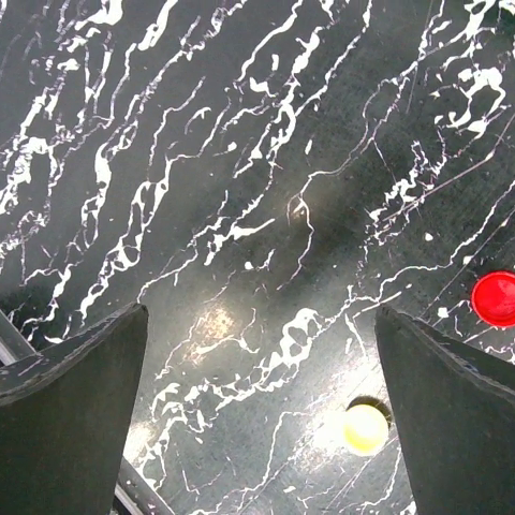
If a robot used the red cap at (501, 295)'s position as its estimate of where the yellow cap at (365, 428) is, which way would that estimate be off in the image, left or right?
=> Right
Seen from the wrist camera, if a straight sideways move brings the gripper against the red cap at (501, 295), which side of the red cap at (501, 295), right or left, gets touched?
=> Left
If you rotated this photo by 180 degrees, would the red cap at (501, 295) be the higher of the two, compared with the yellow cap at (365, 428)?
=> No
